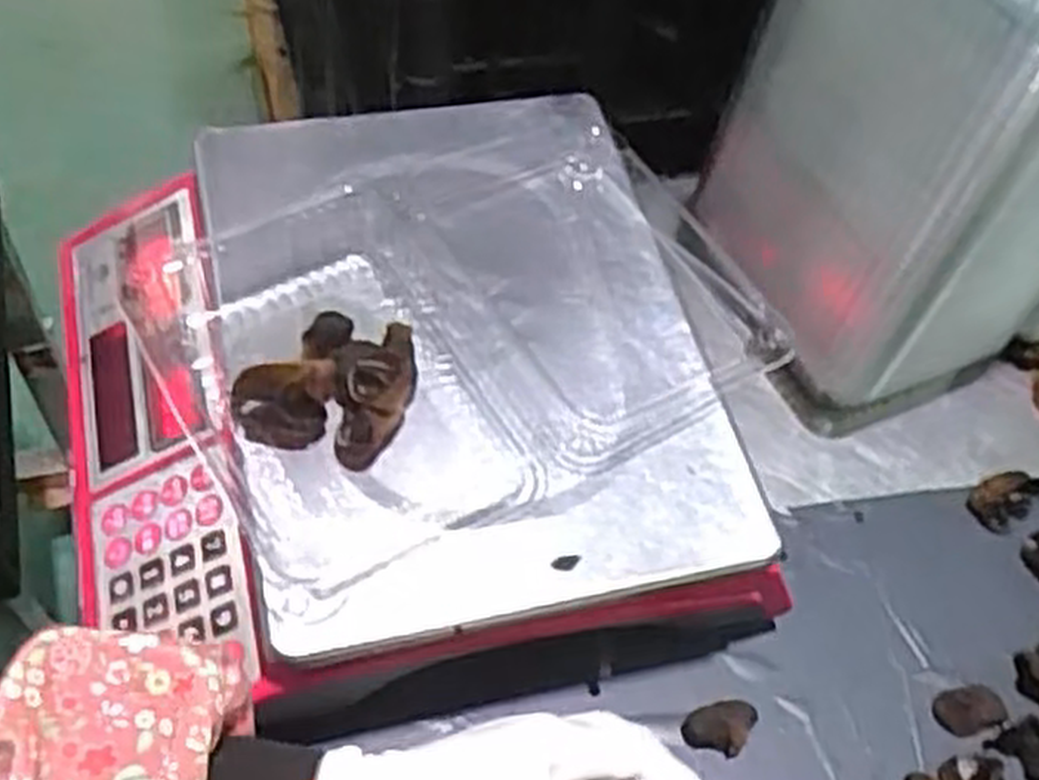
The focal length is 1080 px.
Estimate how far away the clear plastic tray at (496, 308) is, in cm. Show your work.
Endpoints: (152, 367), (709, 367)
Physical size ≈ 25.7 cm
Size in the image = 709 - 152 = 557 px
Depth = focal length × physical size / size in the image = 1080 × 25.7 / 557 = 49.8 cm
